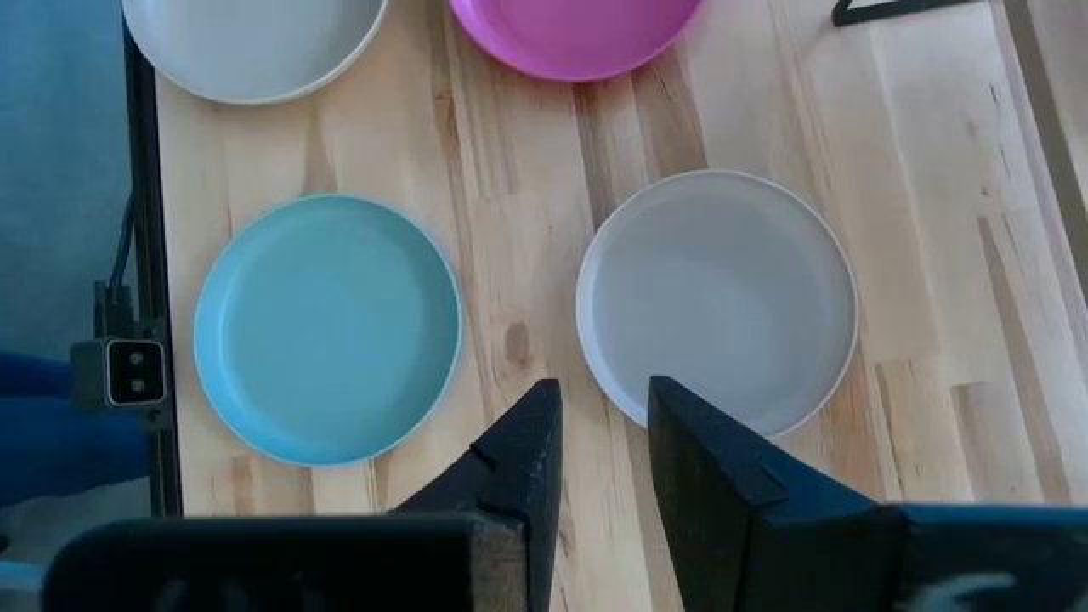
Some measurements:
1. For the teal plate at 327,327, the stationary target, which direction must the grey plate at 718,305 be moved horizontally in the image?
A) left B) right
A
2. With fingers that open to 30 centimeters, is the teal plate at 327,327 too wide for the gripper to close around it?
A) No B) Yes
A
